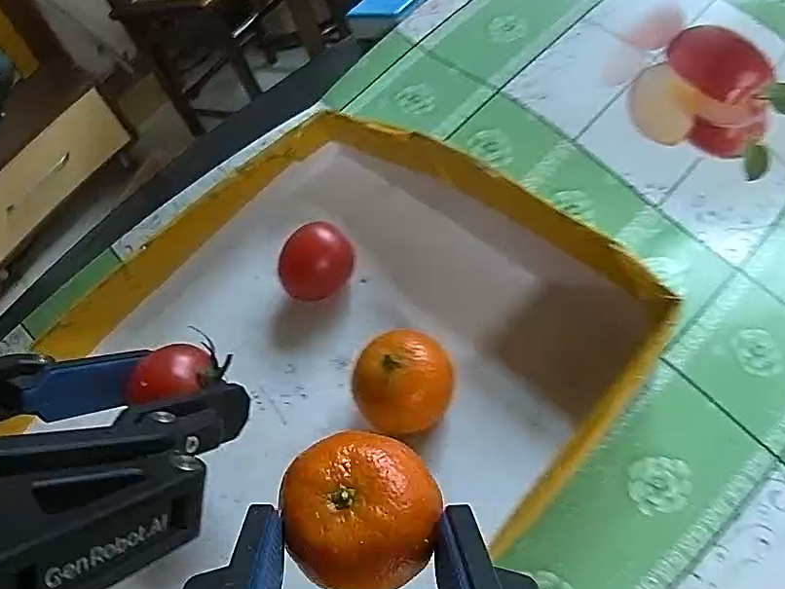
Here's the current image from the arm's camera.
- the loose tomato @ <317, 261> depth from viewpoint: 23 cm
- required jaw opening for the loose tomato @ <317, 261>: 3 cm
